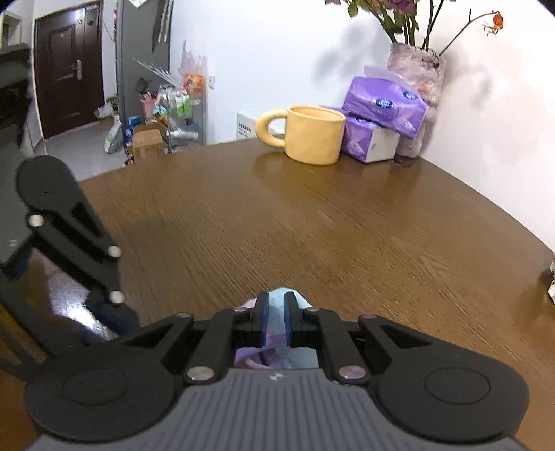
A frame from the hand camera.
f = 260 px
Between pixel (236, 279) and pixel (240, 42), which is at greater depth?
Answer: pixel (240, 42)
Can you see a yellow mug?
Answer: yep
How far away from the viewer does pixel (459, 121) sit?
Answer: 43.2 centimetres
